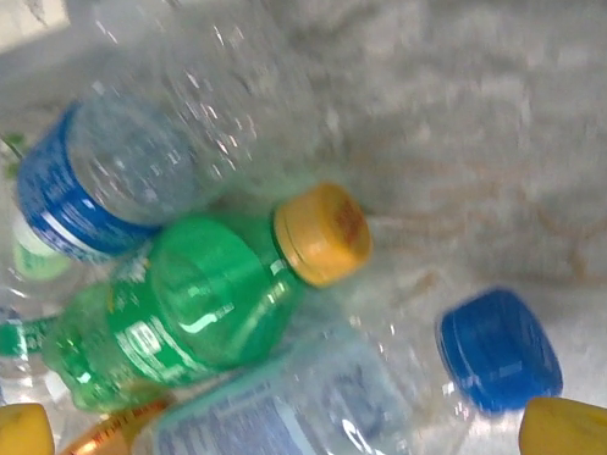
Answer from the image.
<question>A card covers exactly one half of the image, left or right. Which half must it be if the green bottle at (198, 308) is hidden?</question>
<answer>left</answer>
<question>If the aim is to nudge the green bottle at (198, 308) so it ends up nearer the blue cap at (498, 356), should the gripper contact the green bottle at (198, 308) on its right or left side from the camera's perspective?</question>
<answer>left</answer>
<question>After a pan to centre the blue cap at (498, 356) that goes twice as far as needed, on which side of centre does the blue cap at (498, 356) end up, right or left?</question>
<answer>left</answer>
